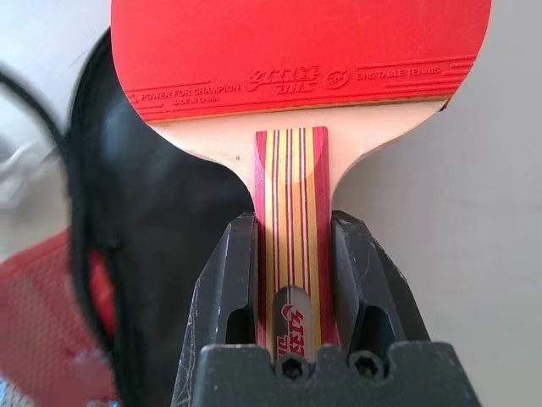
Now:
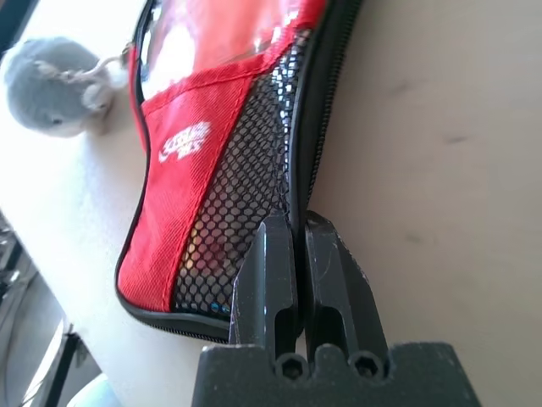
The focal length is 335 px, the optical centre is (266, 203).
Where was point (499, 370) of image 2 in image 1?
out of view
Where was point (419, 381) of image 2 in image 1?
on the gripper
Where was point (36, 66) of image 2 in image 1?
out of view
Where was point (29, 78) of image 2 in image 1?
out of view
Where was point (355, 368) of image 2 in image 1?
on the gripper
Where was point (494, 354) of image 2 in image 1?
out of view
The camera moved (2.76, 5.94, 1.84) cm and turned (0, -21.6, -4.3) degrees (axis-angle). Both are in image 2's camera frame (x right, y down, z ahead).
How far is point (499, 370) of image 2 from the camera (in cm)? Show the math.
Match in image 1: out of view, so can't triangulate
Estimated depth ≈ 10.0 cm
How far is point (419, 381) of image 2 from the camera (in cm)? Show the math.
Match in image 1: it moves with the camera, so can't triangulate
Estimated depth ≈ 5.5 cm
